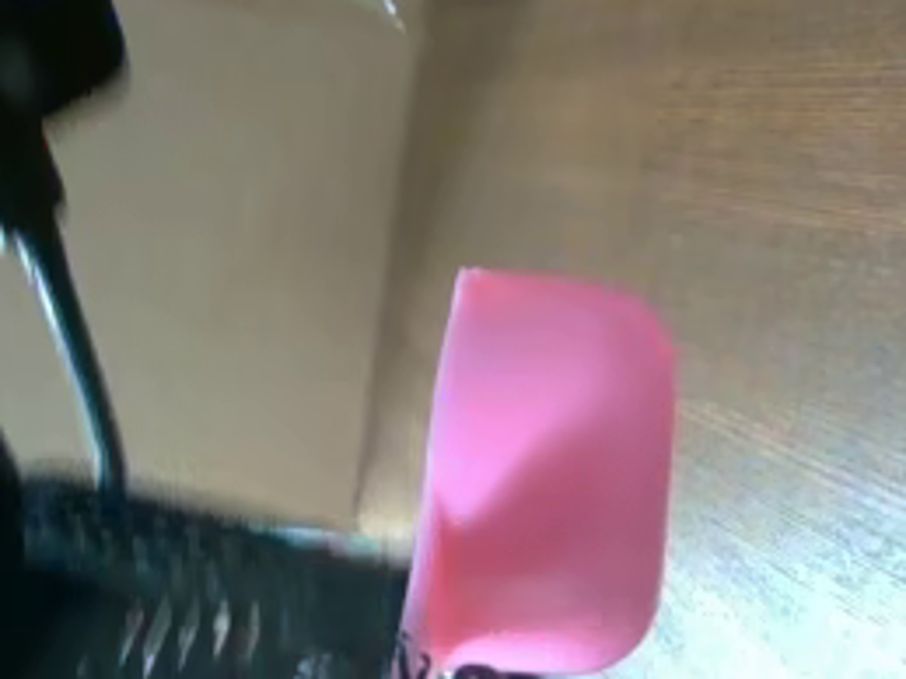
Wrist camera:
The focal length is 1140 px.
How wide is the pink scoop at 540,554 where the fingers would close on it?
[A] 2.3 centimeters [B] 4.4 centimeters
A
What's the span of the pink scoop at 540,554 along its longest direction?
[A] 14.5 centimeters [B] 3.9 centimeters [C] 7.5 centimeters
B
